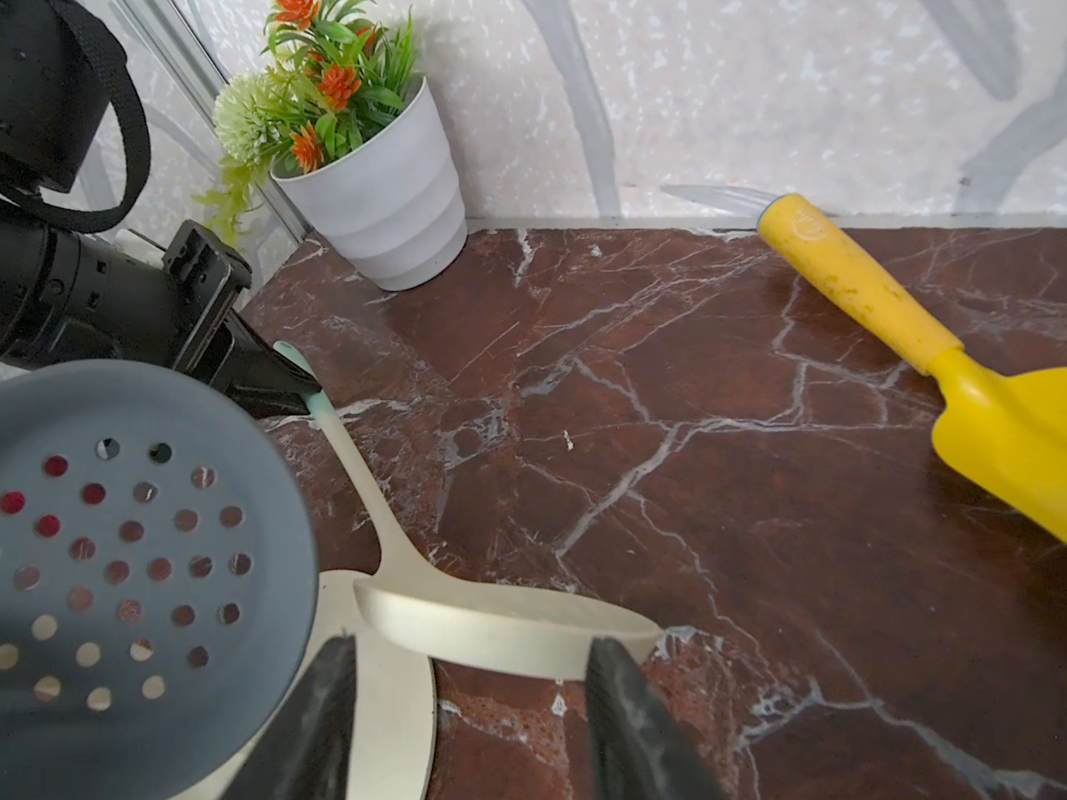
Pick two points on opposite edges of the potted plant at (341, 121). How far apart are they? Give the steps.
Actual span ≈ 16.5 cm
Opposite edges: (226, 86), (451, 156)
Span in pixels = √((451 - 226)² + (156 - 86)²) = 236 px
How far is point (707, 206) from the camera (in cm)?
36.4
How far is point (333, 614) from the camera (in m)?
0.268
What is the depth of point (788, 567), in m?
0.203
